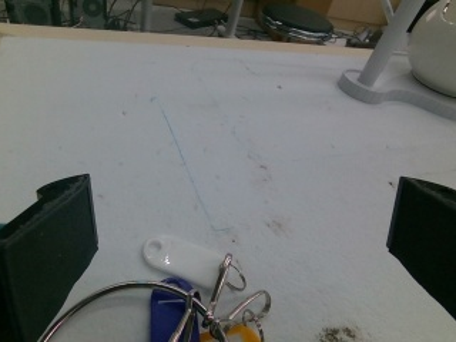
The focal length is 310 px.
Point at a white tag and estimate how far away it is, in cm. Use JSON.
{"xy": [174, 255], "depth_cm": 17.3}
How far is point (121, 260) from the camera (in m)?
0.166
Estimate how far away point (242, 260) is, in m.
0.181
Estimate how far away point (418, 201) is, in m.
0.080
